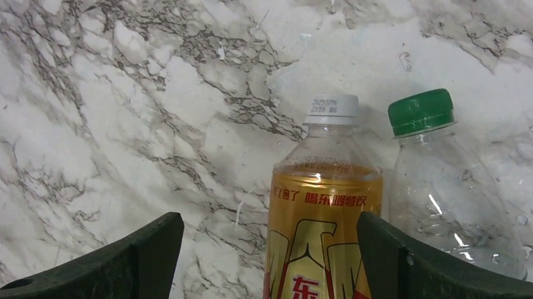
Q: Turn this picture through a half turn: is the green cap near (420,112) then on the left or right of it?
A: Left
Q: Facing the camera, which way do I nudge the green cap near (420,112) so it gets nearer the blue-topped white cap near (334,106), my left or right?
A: Right
